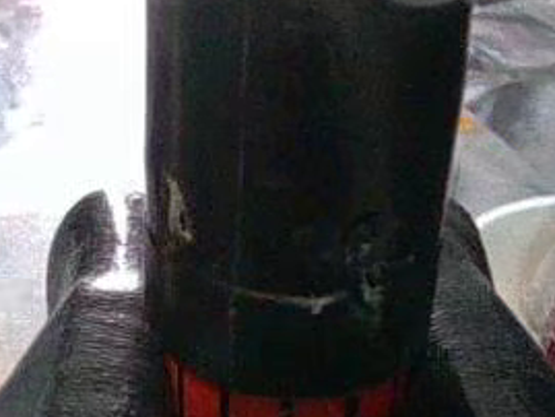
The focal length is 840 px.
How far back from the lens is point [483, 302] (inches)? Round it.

That's 3 inches.

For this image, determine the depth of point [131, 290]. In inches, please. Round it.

Looks like 3 inches.

